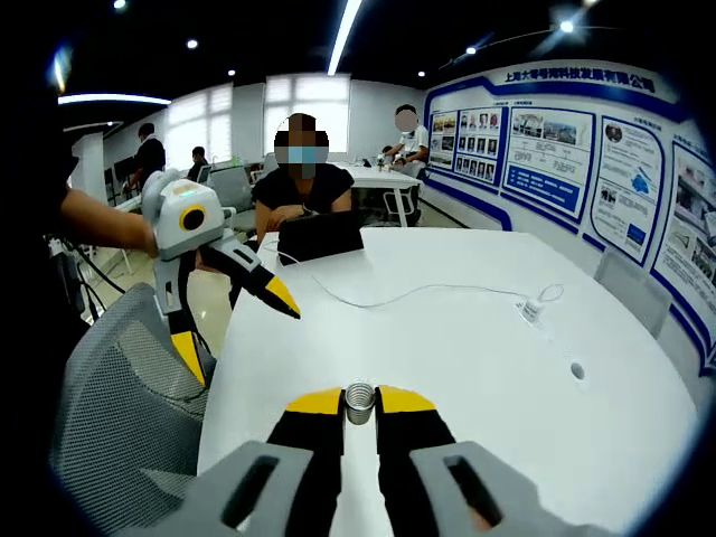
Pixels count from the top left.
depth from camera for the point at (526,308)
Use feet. approx. 1.3 feet
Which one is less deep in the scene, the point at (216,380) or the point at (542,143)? the point at (216,380)
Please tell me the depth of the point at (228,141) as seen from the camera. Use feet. approx. 11.2 feet
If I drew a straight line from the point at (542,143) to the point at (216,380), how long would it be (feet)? approx. 9.3 feet
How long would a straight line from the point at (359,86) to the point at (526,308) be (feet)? approx. 15.7 feet
